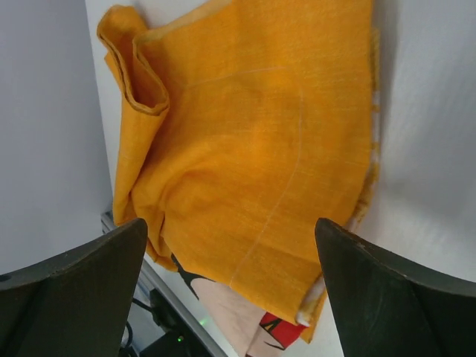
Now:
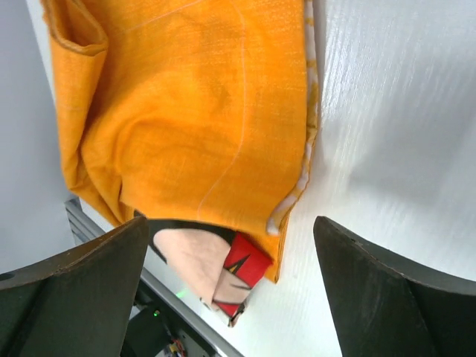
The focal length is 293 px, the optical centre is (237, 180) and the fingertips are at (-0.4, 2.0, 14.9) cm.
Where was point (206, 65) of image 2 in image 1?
[262, 132]
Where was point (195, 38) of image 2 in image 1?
[253, 105]
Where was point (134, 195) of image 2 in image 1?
[176, 242]
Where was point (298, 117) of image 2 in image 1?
[350, 192]
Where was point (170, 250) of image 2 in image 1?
[206, 296]
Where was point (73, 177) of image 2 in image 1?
[122, 214]
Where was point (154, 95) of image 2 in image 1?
[208, 153]
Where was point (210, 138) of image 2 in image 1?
[249, 199]
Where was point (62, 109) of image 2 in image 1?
[124, 159]
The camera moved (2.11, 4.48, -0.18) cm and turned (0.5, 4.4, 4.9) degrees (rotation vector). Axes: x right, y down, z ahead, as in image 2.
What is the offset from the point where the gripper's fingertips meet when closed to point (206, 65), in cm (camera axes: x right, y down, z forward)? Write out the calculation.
Same point in image 1: (262, 132)
Lens distortion: small
Without the rotation = (262, 132) rotated by (-0.5, -4.4, -4.9) degrees = (235, 134)
Disparity in y = 134 - 65 = 69 px
Pixels from centre = 134 - 180 = -46 px
Depth = (focal length * move down - pixels from centre * move ahead) / disparity = (293 * 4.48 - (-46) * (-0.18)) / 69 = (1312.64 - 8.28) / 69 = 1304.36 / 69 = 18.9 cm
Right of the camera ~ -2.1 cm
Down from the camera ~ -7.5 cm
Offset = (right, down, depth) - fingertips = (-2.1, -7.5, 18.9) - (-0.4, 2.0, 14.9) = (-1.7, -9.5, 4.0) cm
Would the fingertips close on that exact spot? no
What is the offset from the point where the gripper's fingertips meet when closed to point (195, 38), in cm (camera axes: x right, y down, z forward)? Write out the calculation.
Same point in image 1: (253, 105)
Lens distortion: small
Without the rotation = (253, 105) rotated by (-0.5, -4.4, -4.9) degrees = (224, 108)
Disparity in y = 108 - 38 = 70 px
Pixels from centre = 108 - 180 = -72 px
Depth = (focal length * move down - pixels from centre * move ahead) / disparity = (293 * 4.48 - (-72) * (-0.18)) / 70 = (1312.64 - 12.96) / 70 = 1299.68 / 70 = 18.6 cm
Right of the camera ~ -2.7 cm
Down from the camera ~ -9.2 cm
Offset = (right, down, depth) - fingertips = (-2.7, -9.2, 18.6) - (-0.4, 2.0, 14.9) = (-2.3, -11.2, 3.7) cm
Would the fingertips close on that exact spot? no
